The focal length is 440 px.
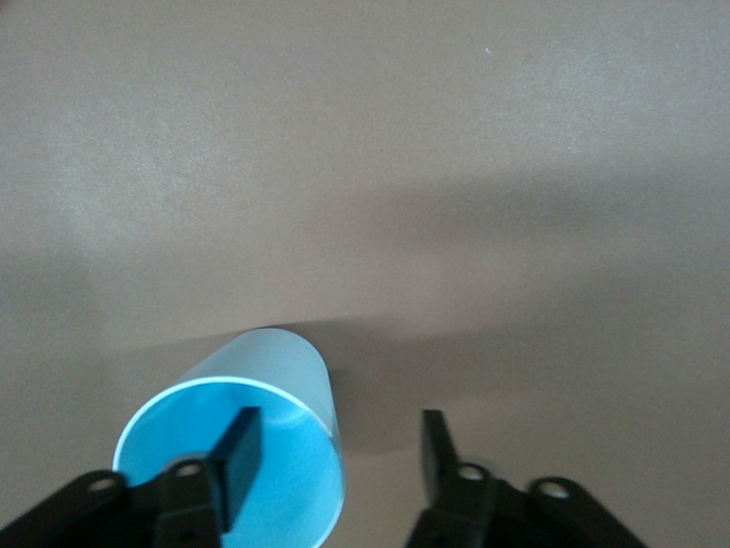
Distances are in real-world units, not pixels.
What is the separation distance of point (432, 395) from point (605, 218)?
0.124 m

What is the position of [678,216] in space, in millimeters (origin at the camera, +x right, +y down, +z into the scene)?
(153, -31, 217)

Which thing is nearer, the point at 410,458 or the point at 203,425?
the point at 203,425

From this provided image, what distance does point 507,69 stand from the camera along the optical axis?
0.200m

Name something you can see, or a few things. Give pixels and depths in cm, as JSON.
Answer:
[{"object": "bright blue cup", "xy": [280, 370], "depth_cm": 16.1}]

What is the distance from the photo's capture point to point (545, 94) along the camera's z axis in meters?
0.203

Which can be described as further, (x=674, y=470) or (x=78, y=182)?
(x=674, y=470)

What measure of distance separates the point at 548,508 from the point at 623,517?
20.5 centimetres

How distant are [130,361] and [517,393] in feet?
0.661

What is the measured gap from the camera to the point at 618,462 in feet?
0.803

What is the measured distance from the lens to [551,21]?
19.7cm

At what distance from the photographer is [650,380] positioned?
235mm

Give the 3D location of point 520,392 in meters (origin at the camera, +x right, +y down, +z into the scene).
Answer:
(0.081, 0.060, 0.234)

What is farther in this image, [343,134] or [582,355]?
[582,355]

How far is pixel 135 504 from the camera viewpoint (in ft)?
0.352

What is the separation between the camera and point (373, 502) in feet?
0.805

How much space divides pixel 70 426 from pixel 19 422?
2.5cm

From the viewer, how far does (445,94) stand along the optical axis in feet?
0.663
